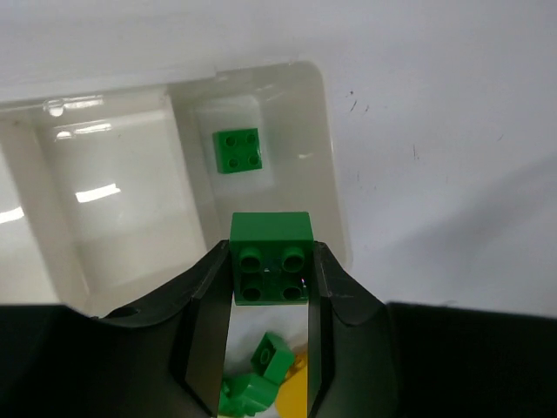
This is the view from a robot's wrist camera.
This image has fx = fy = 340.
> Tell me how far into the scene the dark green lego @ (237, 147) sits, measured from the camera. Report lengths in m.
Approx. 0.258 m
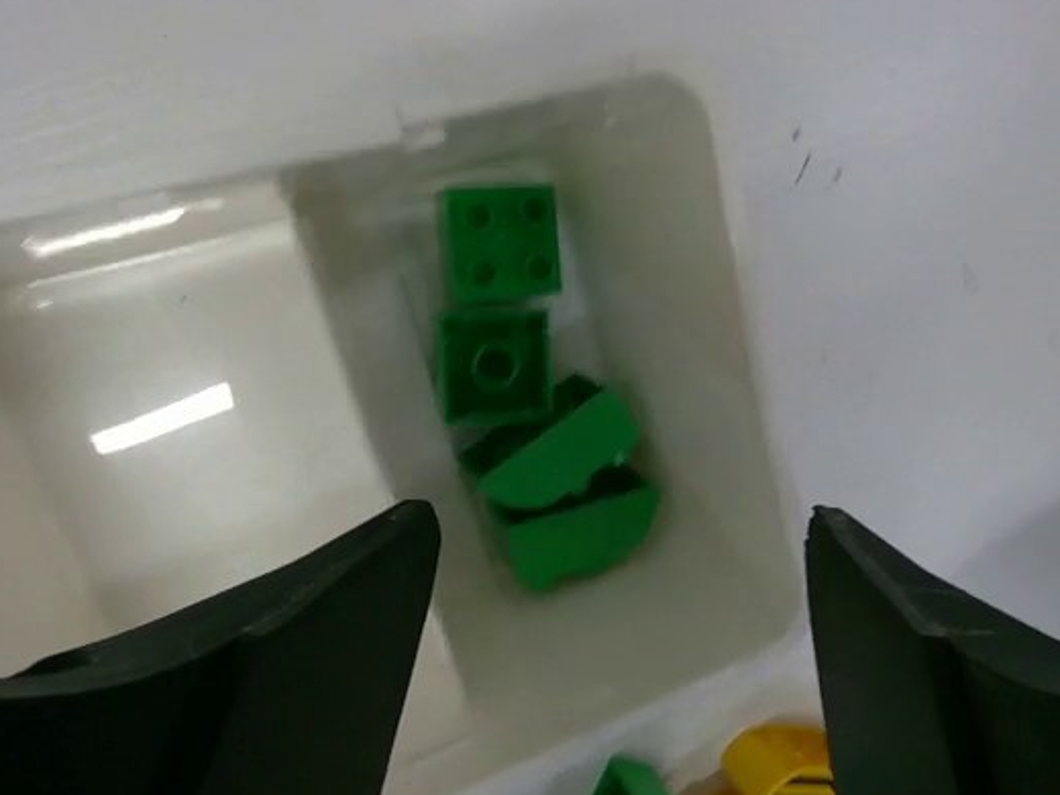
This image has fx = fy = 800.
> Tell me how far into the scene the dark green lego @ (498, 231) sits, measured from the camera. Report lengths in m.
Approx. 0.221 m
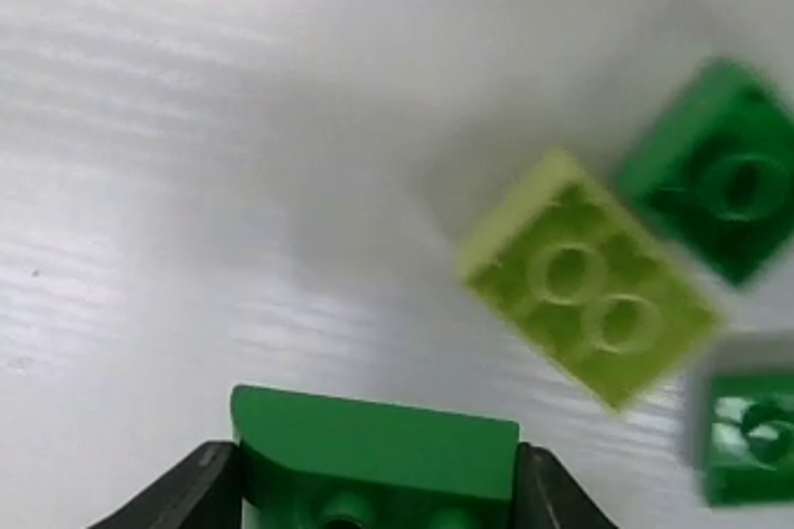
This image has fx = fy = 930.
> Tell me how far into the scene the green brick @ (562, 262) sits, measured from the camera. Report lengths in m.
Approx. 0.182 m
